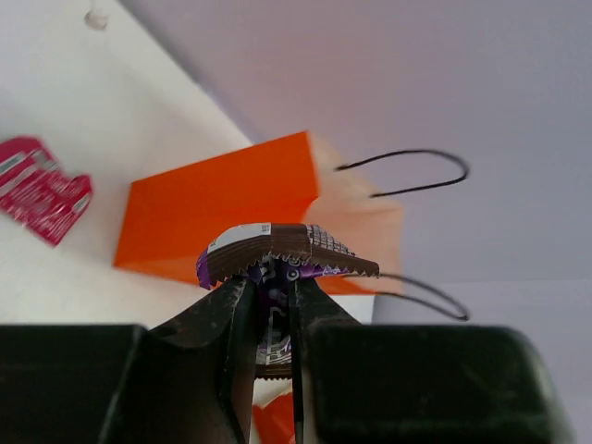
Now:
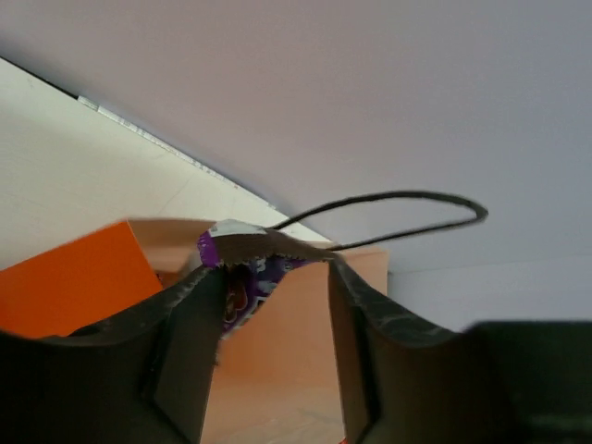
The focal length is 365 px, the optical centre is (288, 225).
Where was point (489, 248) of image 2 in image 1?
[464, 268]
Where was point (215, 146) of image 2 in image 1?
hidden
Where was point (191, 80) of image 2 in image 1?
[281, 90]
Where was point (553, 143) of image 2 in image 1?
[514, 177]
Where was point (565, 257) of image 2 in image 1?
[522, 285]
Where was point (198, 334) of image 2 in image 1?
on the gripper
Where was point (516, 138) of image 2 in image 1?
[490, 168]
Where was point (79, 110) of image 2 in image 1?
[196, 97]
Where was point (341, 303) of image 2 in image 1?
on the gripper
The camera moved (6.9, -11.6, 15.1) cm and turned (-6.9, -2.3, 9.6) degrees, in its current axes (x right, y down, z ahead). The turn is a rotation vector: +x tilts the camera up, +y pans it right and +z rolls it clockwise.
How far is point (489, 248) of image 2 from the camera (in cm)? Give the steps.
Match in image 1: (464, 268)
Lens distortion: small
Corrected for the turn = (464, 268) rotated by (6.9, 2.3, -9.6) degrees = (483, 193)
Shift in y = 193 − 248 = -55 px
Pixels from centre = 193 − 225 = -32 px
Depth = (focal length × move down − pixels from centre × move ahead) ÷ shift = (365 × (-11.6) − (-32) × 15.1) ÷ (-55) = (-4234 − (-483.2)) ÷ (-55) = -3750.8 ÷ (-55) = 68.2 cm
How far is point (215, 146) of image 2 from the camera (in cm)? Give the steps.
Match in image 1: hidden, so can't triangulate
Estimated depth ≈ 47.3 cm
